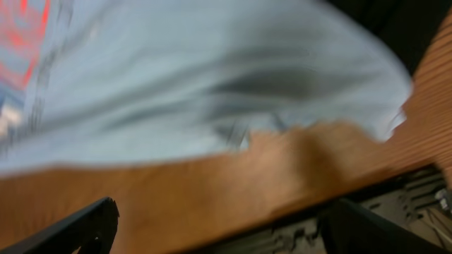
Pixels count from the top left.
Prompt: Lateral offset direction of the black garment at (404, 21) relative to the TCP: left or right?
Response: Right

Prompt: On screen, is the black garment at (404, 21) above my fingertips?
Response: Yes

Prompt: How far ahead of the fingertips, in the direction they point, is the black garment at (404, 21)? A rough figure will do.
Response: About 19 cm

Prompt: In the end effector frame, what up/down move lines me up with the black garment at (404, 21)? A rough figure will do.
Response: 7 cm up

